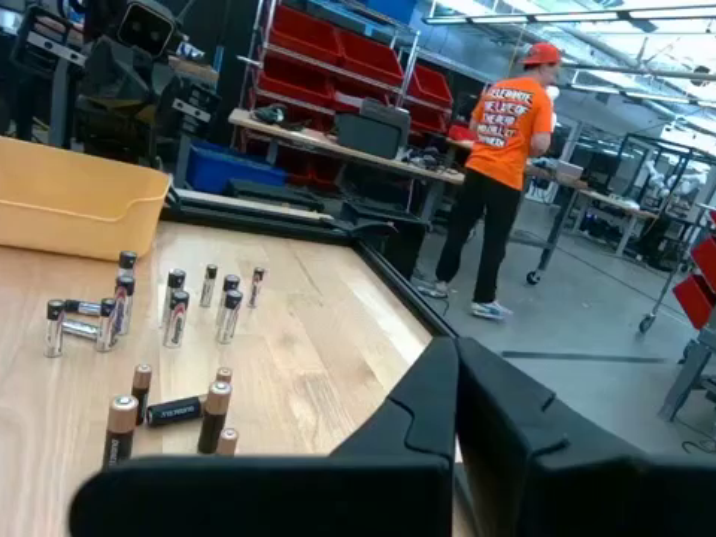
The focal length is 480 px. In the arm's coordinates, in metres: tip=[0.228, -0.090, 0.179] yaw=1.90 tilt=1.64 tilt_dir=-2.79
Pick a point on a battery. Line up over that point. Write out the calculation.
Battery: at (121, 422)
Spot straight below the gripper: below the picture
Offset right in the picture ≈ -0.132 m
Offset up in the picture ≈ 0.134 m
Picture right, in the arm's axes = (cos(yaw), sin(yaw)) = (cos(1.90), sin(1.90)) = (-0.323, 0.946)
Picture up, in the arm's axes = (-sin(yaw), cos(yaw)) = (-0.946, -0.323)
Move = offset right × picture right + offset up × picture up = -0.132 × (-0.323, 0.946) + 0.134 × (-0.946, -0.323) = (-0.084, -0.168) m
Goal = tip + move = (0.228, -0.090) + (-0.084, -0.168) = (0.144, -0.258) m
Length of the move = √((-0.084)² + (-0.168)²) = 0.188 m
Lined up to begin with (within 0.02 m)? 0.188 ≥ 0.02, so no
